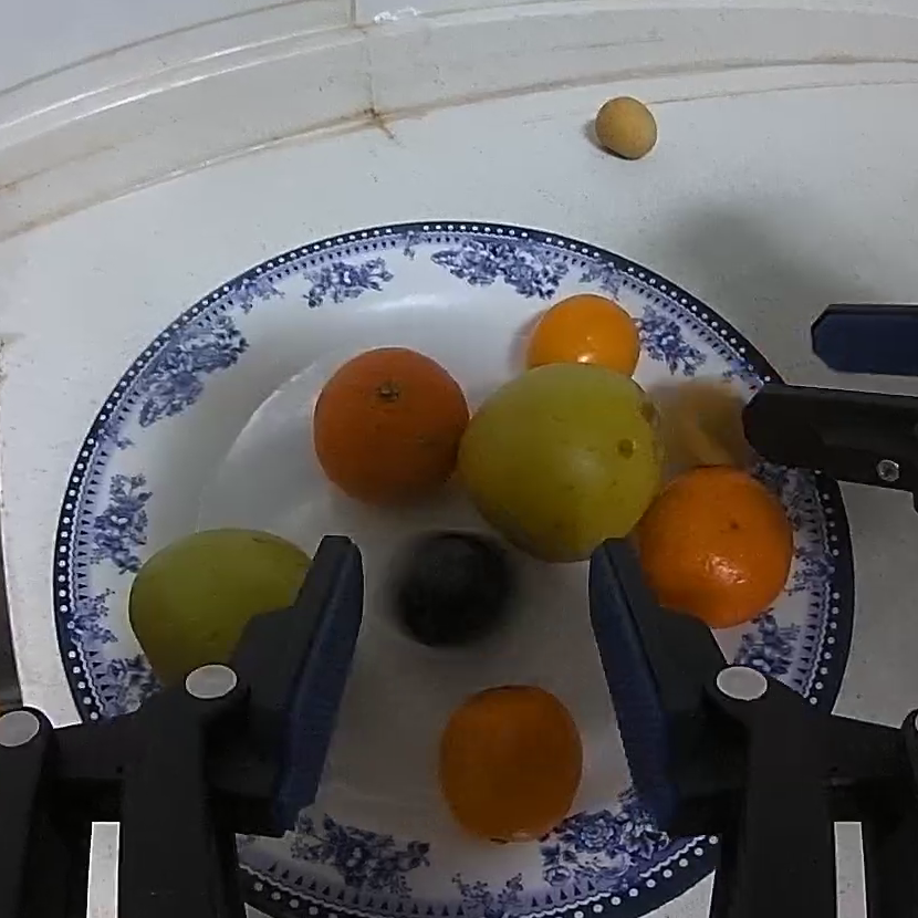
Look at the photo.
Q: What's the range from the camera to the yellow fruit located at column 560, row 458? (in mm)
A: About 143 millimeters from the camera.
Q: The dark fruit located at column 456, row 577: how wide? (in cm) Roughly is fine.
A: Roughly 3 centimeters.
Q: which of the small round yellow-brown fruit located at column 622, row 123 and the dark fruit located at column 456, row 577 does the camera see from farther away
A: The small round yellow-brown fruit is further.
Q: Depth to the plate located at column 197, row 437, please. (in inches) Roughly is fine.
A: Close to 7 inches.
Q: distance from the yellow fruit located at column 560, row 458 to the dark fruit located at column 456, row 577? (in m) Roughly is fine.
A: Approximately 0.04 meters.
